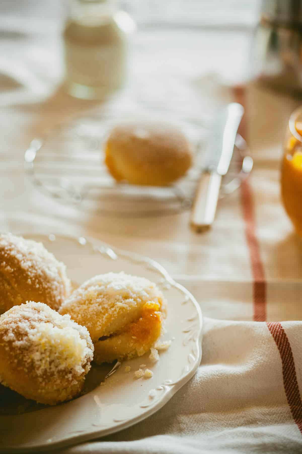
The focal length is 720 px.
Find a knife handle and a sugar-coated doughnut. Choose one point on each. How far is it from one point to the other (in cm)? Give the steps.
Knife handle: pixel (205, 201), depth: about 68.0 cm
Sugar-coated doughnut: pixel (118, 314), depth: about 51.8 cm
Difference across the image: about 11.5 cm
Depth difference = 68.0 - 51.8 = 16.2 cm
Total distance = sqrt(difference across the image^2 + depth difference^2) = sqrt(11.5^2 + 16.2^2) = 19.9 cm
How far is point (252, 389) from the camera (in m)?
0.525
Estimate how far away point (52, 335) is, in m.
0.487
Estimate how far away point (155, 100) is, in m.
0.907
